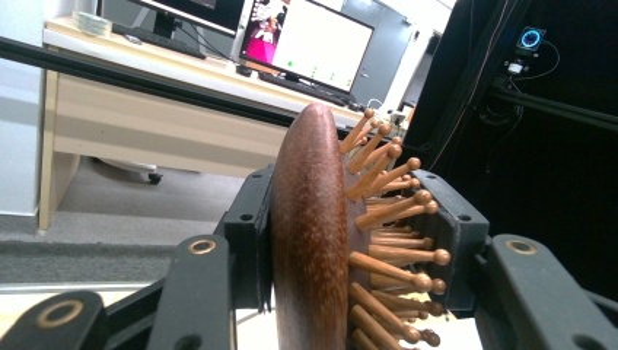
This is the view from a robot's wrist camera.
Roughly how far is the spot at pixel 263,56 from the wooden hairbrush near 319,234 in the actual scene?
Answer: 1.568 m
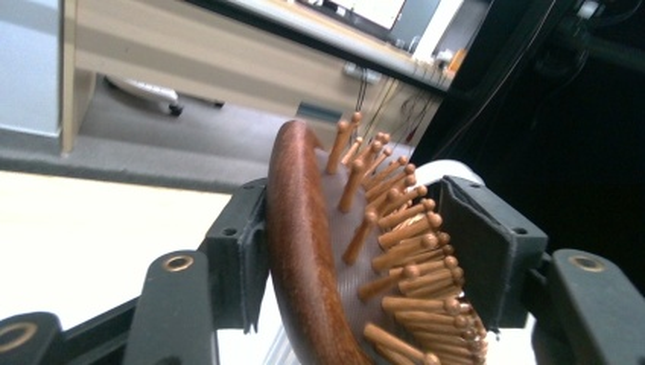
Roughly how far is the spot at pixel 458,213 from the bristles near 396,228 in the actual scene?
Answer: 0.018 m
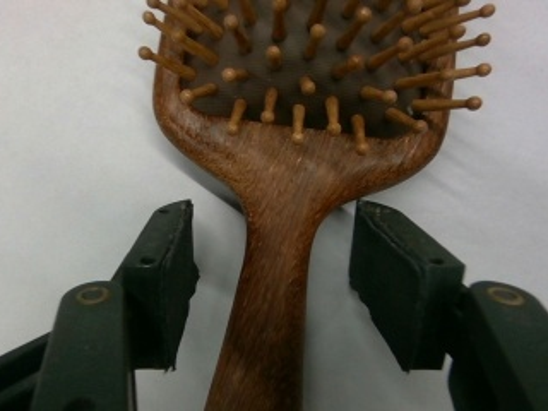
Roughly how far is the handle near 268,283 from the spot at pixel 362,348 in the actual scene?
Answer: 0.036 m
